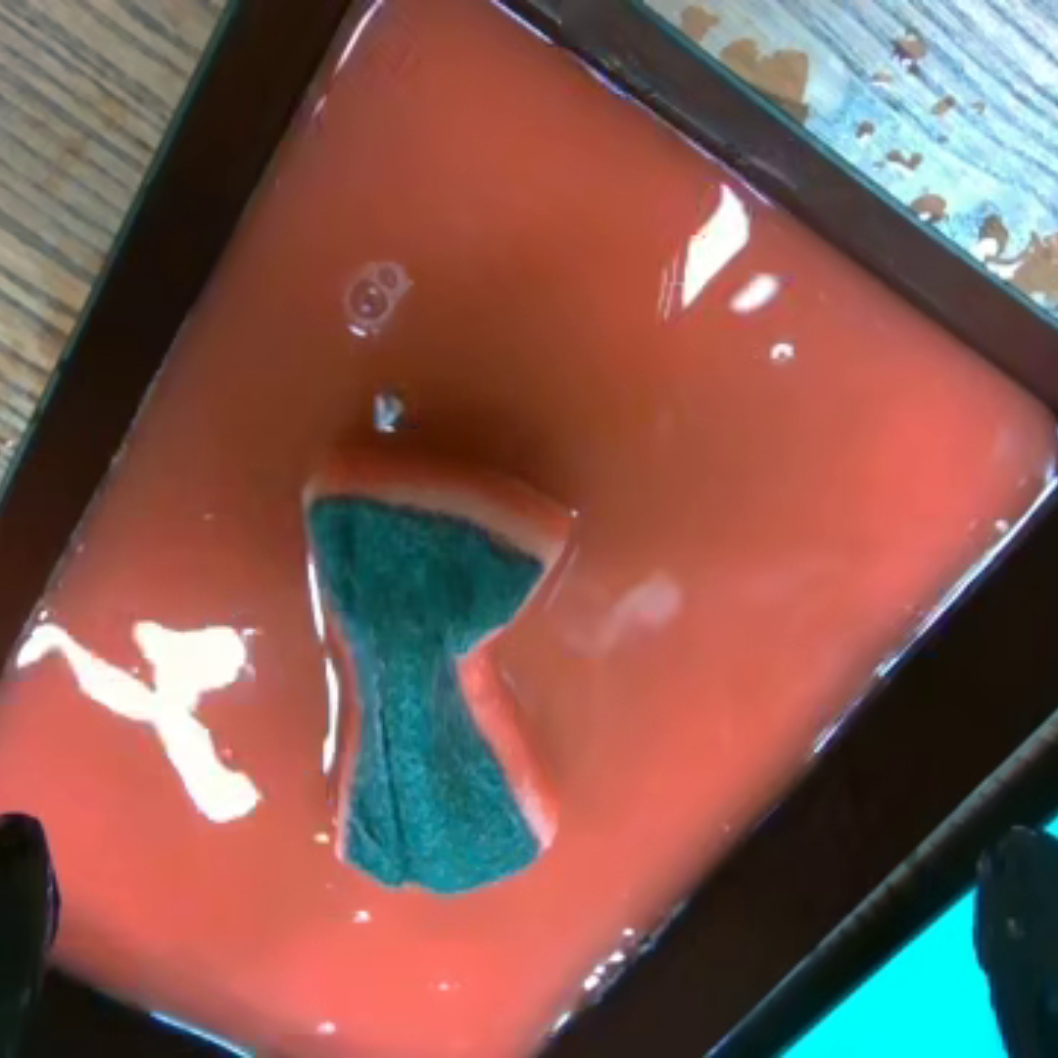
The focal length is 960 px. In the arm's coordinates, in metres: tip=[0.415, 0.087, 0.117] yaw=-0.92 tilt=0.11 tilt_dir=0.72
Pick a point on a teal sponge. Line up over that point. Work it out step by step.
Teal sponge: at (427, 692)
Where the gripper would land: (518, 531)
Gap right in the image ≈ -0.019 m
Gap up in the image ≈ -0.035 m
Image right, in the arm's axes = (cos(yaw), sin(yaw)) = (cos(-0.92), sin(-0.92)) = (0.606, -0.796)
Image up, in the arm's axes = (-sin(yaw), cos(yaw)) = (0.796, 0.606)
Move = gap right × image right + gap up × image up = -0.019 × (0.606, -0.796) + (-0.035) × (0.796, 0.606) = (-0.039, -0.006) m
New position = tip + move = (0.415, 0.087) + (-0.039, -0.006) = (0.376, 0.081) m
Distance to move = √((-0.039)² + (-0.006)²) = 0.039 m
Lined up before the move (within 0.02 m)? 0.039 ≥ 0.02, so no
